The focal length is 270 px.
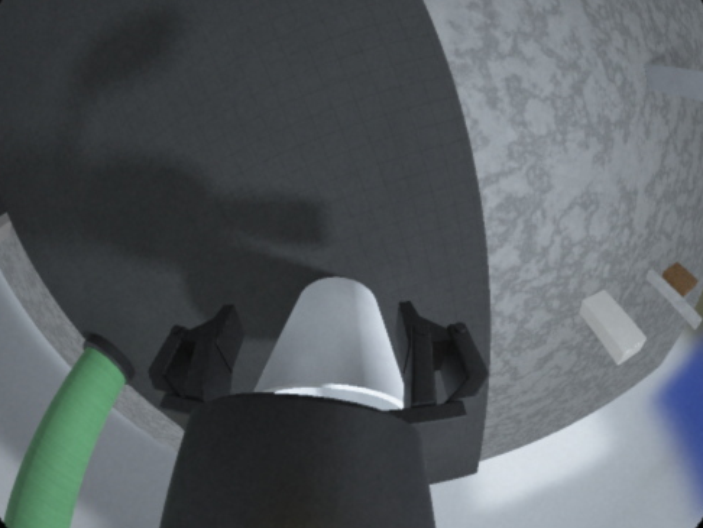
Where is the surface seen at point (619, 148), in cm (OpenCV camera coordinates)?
(140.9, -60.0, 82.3)

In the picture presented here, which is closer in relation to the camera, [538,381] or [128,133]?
[128,133]

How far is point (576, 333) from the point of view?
1.524 m

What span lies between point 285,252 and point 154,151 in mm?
117

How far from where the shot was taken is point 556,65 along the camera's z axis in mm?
685

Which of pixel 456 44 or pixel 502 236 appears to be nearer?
pixel 456 44

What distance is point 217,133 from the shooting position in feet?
0.436

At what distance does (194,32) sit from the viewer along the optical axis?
0.097 meters

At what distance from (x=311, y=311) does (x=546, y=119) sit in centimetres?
125.3

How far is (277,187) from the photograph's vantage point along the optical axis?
152mm

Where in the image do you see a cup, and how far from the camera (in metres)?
(336, 349), 0.119 metres

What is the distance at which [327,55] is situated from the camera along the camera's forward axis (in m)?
0.112

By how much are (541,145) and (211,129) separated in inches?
49.18

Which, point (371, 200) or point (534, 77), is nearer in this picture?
point (371, 200)

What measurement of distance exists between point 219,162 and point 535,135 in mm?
1218

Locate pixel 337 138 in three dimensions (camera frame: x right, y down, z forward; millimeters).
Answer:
(-8, -69, 137)

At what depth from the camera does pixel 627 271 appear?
4.029 feet

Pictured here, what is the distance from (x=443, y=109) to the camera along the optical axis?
0.415 ft
